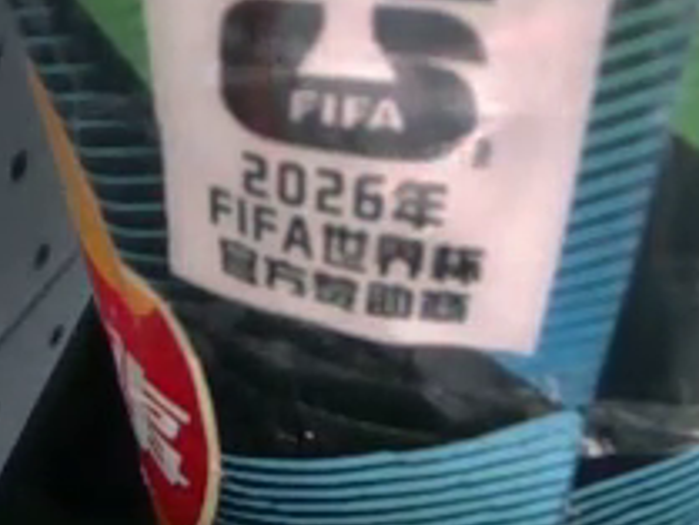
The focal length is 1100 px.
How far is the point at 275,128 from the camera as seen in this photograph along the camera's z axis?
4.7 cm

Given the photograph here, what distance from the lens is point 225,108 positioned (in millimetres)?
47

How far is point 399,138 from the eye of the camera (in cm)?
4.6

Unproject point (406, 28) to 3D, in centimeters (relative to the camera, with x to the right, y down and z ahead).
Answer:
(0.2, -0.9, 4.3)

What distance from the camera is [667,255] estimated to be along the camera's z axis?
4.9cm

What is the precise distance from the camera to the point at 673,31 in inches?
1.68

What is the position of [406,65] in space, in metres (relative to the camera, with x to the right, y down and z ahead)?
(0.002, -0.008, 0.044)

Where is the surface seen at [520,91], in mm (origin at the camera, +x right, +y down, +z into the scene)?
(7, -7, 44)

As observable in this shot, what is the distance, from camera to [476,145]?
46 mm

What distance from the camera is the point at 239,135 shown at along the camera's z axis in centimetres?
4.7

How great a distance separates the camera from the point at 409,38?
0.04m

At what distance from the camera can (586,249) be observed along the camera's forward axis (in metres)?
0.05
